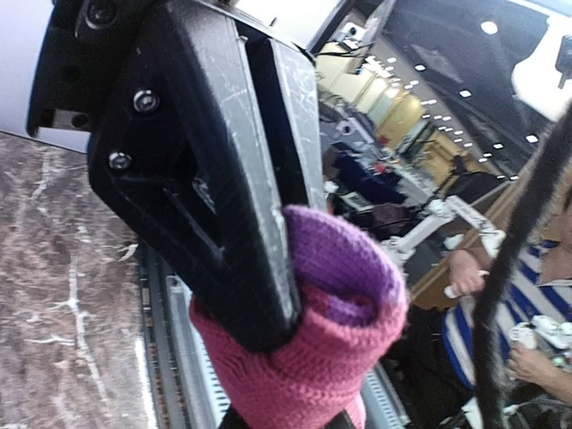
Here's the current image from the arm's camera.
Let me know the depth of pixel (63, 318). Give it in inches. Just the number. 13.9
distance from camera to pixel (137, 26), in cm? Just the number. 6.3
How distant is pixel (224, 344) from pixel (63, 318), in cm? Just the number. 43.0
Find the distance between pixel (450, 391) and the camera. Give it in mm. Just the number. 690
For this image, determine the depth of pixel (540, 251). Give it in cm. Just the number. 68.4
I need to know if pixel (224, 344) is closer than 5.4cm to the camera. No.
